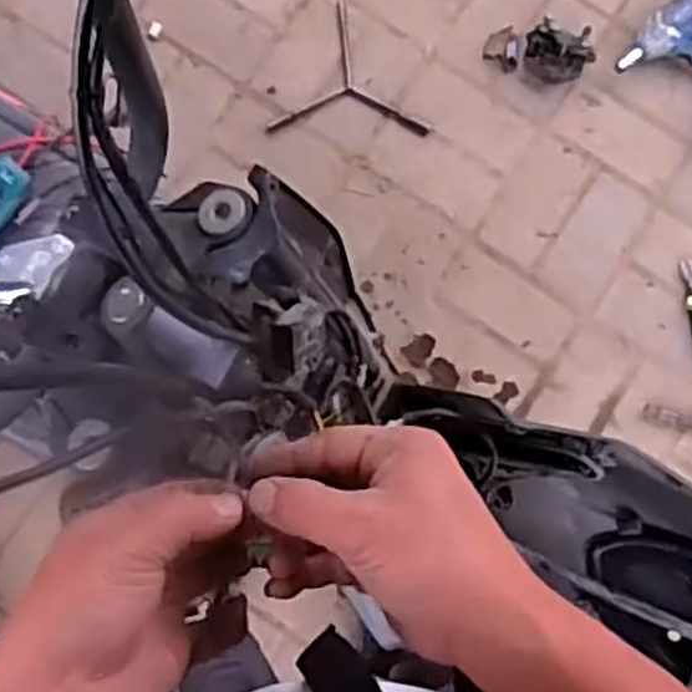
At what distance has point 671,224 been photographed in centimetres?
145.6

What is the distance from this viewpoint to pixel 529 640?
0.361 m

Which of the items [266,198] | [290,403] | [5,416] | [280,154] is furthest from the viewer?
[280,154]

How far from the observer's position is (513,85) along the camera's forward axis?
145.6 centimetres

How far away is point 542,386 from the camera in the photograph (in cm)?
142.6

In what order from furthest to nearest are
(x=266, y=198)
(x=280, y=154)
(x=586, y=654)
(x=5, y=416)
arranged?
(x=280, y=154), (x=266, y=198), (x=5, y=416), (x=586, y=654)

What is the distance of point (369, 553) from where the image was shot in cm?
37.7

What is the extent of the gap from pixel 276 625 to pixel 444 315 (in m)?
0.514

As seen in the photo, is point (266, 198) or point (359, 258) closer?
point (266, 198)

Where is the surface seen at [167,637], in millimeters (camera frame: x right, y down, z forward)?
(-79, 129, 419)

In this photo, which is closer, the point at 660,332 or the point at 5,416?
the point at 5,416

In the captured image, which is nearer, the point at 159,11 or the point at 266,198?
the point at 266,198

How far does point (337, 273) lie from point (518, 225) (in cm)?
78.3

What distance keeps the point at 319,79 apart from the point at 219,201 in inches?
36.24

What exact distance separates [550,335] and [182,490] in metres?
1.068

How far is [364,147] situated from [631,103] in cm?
41.5

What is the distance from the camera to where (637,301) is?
1.443 metres

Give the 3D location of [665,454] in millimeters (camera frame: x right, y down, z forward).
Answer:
(479, 164, 1447)

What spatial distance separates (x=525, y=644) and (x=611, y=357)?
44.56 inches

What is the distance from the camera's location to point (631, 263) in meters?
1.450

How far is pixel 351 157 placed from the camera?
1441mm

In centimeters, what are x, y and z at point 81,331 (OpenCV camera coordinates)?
(-15.3, -0.8, 55.0)

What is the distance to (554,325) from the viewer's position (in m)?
1.424
